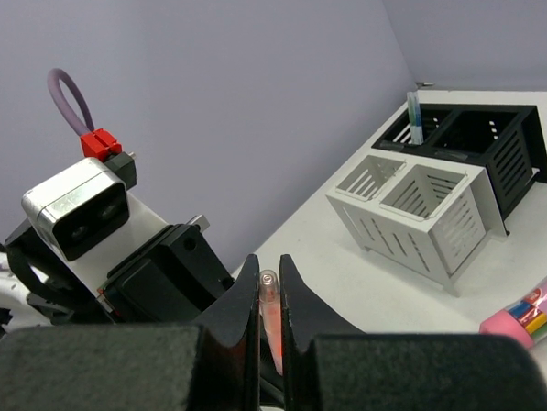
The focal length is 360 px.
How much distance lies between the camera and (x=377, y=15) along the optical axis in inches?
32.23

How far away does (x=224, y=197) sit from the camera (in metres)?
0.77

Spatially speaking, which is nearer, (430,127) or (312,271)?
(430,127)

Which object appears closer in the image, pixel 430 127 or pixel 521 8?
pixel 430 127

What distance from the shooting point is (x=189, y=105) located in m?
0.69

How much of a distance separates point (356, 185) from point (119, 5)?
48.5cm

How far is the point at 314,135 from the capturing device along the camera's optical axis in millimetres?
825

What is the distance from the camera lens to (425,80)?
0.89m

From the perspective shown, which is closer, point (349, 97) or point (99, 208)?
point (99, 208)

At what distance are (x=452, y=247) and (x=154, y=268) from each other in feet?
1.20

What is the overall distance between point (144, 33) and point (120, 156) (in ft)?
1.71

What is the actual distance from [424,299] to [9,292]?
1.569 ft

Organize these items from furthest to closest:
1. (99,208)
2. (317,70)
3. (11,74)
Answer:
(317,70) → (11,74) → (99,208)

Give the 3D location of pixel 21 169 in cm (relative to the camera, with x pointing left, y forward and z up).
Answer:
(41.6, 59.1, 6.0)

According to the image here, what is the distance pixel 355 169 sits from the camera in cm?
54.6

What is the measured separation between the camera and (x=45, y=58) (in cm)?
56.9

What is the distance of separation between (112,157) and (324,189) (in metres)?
0.63

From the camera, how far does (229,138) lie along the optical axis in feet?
2.42

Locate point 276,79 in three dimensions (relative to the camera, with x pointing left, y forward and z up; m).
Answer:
(-0.006, 0.750, 0.260)

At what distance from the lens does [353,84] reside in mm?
837

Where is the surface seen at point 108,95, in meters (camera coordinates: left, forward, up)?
(0.283, 0.620, 0.188)

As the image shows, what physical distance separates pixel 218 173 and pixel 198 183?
4.7 cm

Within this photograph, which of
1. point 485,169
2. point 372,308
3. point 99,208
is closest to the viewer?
point 99,208
